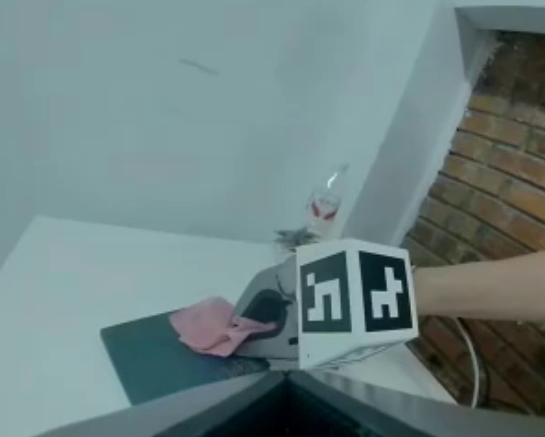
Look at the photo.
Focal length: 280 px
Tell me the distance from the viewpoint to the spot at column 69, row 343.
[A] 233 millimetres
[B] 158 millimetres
A
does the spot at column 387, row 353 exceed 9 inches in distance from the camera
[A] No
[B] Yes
B
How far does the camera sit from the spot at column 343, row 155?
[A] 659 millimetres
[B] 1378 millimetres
A
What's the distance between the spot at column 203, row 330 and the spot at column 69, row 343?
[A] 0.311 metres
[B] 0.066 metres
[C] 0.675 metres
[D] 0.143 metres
D
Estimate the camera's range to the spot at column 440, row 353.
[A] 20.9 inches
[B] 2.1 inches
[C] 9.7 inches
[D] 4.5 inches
A
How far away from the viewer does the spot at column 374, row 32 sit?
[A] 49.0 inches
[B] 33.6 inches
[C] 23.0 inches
C
